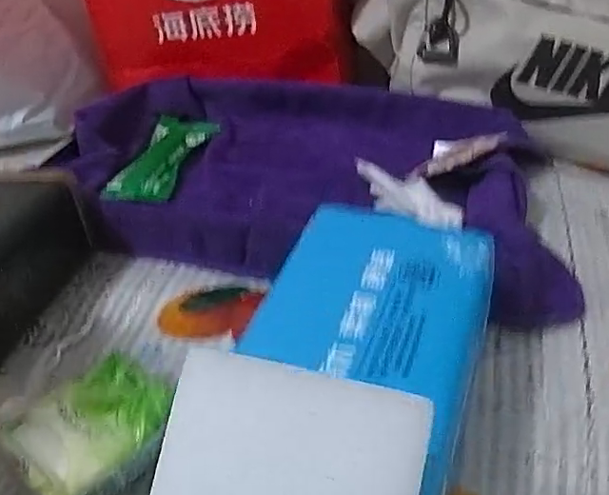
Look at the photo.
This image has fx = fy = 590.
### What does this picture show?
A cluttered surface holds a blue tissue pack, a purple cloth with a small green packet on it, a white object in front, and a red bag and a Nike bag at the back.

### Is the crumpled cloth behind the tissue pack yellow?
No, it's purple.

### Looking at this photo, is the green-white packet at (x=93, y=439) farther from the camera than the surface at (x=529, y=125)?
No

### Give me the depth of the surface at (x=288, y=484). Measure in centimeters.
Around 9.9 cm

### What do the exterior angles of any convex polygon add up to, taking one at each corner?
They always add up to 360 degrees.

